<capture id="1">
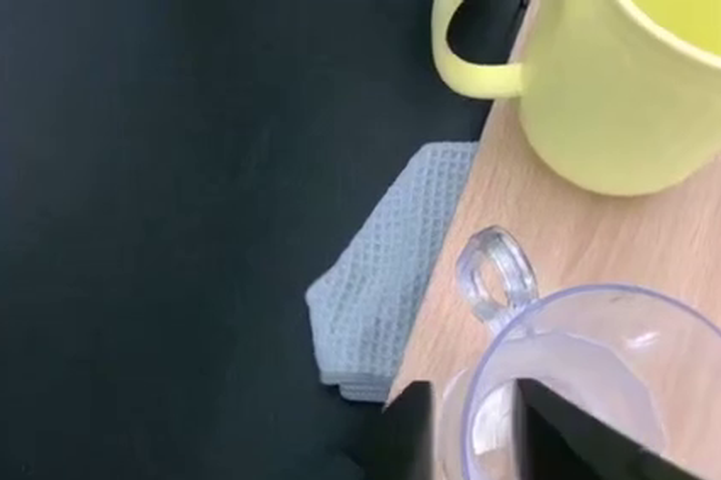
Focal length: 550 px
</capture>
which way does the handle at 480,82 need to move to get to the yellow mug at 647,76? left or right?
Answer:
right
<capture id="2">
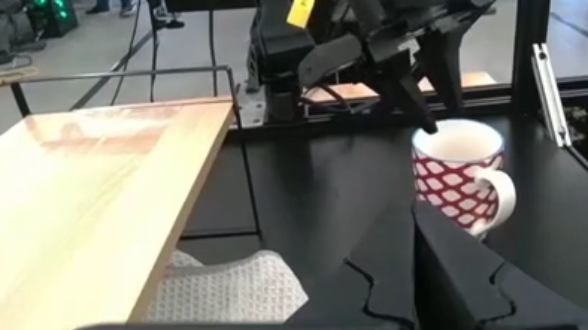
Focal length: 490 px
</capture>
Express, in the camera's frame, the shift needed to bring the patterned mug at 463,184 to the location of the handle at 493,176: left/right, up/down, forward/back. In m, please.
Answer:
0.023 m to the right / 0.007 m up / 0.013 m back
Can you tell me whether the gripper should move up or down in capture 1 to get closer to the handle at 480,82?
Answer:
up
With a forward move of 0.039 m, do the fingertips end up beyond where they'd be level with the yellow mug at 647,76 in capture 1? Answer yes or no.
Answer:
no
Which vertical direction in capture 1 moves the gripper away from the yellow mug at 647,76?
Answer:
down
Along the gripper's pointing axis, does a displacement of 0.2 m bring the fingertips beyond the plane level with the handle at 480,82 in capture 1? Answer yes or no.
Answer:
yes
